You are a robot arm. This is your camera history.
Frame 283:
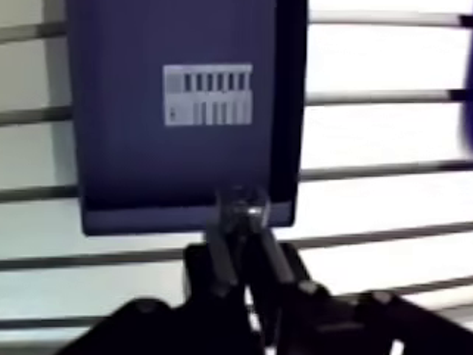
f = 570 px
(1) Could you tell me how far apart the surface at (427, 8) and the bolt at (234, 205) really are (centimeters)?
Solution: 23.0
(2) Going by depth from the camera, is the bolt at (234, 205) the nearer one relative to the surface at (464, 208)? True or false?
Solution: true
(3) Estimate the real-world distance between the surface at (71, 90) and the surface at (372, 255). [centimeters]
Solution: 23.7
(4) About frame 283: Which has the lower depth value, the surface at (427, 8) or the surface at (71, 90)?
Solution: surface at (71, 90)
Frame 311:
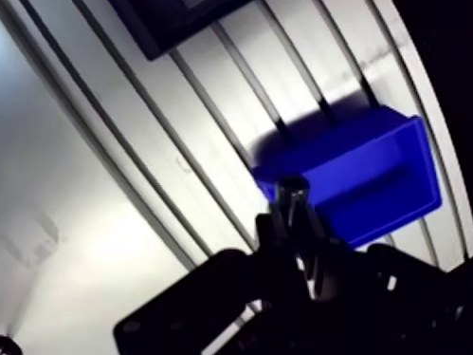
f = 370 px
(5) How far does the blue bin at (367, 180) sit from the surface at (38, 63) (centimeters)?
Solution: 39.0
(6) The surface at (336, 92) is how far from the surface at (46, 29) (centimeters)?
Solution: 31.8
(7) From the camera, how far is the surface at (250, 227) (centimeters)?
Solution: 41.8
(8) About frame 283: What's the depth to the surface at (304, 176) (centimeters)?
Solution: 36.5
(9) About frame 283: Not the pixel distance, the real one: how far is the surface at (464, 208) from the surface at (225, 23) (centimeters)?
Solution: 22.4
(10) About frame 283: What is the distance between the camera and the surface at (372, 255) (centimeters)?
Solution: 39.5
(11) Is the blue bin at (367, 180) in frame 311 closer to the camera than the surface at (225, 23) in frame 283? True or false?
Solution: false
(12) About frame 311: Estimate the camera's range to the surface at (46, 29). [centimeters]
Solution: 33.3
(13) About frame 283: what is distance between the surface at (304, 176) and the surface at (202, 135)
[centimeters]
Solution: 7.7
